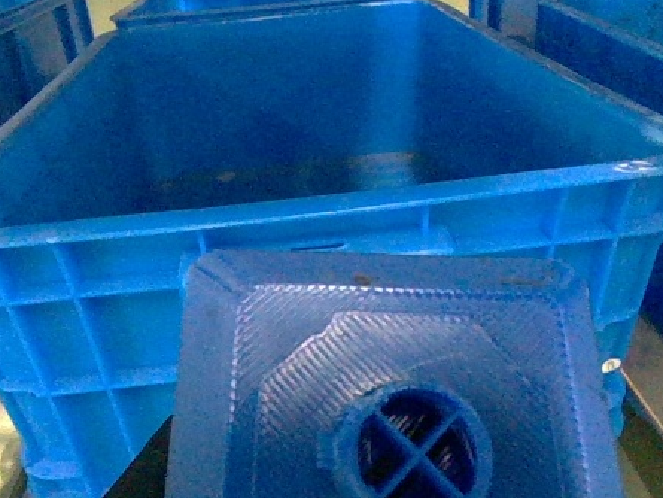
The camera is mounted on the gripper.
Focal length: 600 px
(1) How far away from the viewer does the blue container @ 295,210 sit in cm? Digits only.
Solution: 21.0
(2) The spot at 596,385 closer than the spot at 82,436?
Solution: yes
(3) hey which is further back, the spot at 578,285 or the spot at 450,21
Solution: spot at 450,21
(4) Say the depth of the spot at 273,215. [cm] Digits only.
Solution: 21.0
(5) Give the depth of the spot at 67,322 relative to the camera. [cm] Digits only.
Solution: 23.1
